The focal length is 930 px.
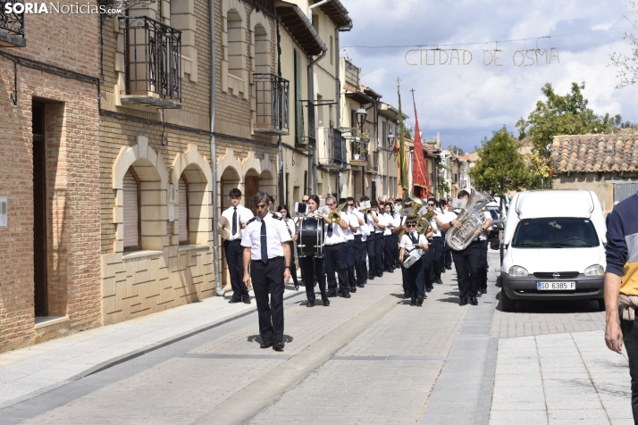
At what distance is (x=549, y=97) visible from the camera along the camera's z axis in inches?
1967

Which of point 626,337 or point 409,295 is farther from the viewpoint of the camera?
point 409,295

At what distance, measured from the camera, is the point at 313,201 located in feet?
54.4

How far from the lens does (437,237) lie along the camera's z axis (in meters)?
20.8

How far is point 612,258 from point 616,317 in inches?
12.7

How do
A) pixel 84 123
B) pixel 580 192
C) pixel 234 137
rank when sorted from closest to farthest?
1. pixel 84 123
2. pixel 580 192
3. pixel 234 137

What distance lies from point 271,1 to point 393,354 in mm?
14884

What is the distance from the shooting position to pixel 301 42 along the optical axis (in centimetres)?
2797

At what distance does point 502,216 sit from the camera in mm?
39375

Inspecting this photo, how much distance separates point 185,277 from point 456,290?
19.5ft

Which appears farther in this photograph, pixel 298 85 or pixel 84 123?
pixel 298 85

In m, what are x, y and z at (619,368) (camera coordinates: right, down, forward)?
(2.94, 1.52, 9.12)

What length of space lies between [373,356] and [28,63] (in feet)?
18.0

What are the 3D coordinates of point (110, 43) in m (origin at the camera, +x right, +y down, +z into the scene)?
(-3.10, -2.52, 13.90)

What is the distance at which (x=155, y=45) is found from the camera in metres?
14.7

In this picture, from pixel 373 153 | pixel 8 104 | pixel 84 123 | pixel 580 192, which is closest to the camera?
pixel 8 104

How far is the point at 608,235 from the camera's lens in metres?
5.27

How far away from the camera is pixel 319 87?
32.1 meters

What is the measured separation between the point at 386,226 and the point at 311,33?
22.0 feet

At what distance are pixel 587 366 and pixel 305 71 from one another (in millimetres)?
20938

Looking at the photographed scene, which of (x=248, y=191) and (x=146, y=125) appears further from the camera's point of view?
(x=248, y=191)

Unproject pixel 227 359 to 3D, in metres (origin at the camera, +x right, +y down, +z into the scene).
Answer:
(-1.04, 1.66, 10.56)

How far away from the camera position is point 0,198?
10.9 m
